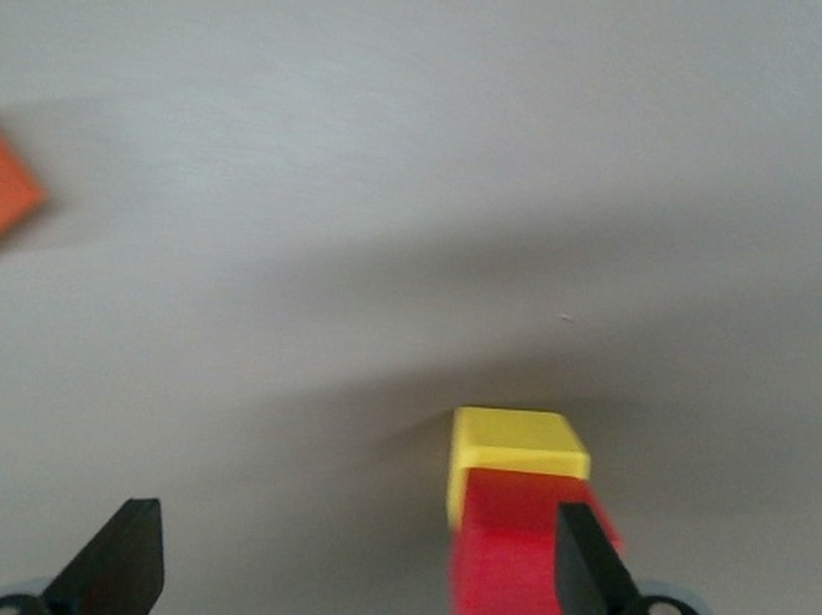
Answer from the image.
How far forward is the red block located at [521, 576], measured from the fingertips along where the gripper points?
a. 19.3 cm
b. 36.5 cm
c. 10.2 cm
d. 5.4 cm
d. 5.4 cm
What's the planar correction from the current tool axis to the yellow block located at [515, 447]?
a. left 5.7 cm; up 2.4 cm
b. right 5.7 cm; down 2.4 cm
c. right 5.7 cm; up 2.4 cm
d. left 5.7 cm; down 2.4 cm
b. right 5.7 cm; down 2.4 cm
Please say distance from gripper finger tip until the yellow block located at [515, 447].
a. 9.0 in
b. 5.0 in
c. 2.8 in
b. 5.0 in
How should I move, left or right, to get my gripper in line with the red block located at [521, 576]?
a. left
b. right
b. right
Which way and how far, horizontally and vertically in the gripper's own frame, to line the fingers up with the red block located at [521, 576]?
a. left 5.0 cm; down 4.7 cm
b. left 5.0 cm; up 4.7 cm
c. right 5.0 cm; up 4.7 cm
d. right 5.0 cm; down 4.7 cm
d. right 5.0 cm; down 4.7 cm
